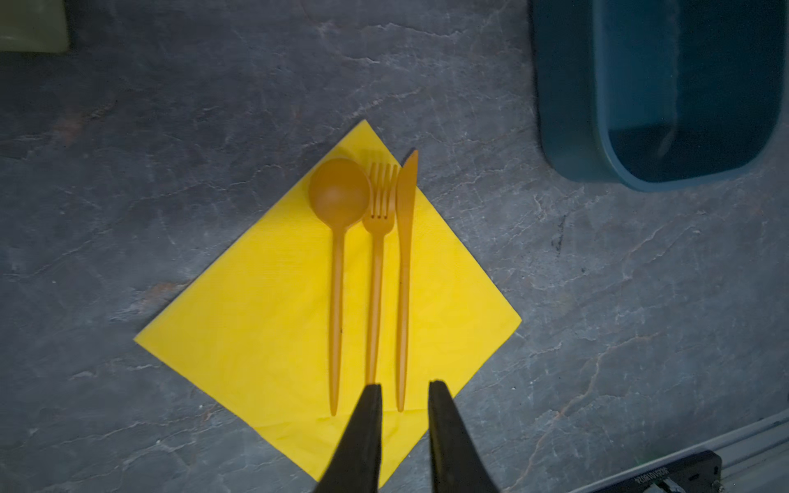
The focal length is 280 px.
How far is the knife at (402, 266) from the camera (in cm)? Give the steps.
Physical size ≈ 16.4 cm
Edge pixels: (396, 382), (408, 158)
Size in the image = √((408 − 396)² + (382 − 158)²) = 224 px
Distance = focal length × physical size / size in the image = 280 × 16.4 / 224 = 20.5 cm
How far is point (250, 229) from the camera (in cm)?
18.7
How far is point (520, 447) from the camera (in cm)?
26.2
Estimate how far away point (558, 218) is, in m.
0.243
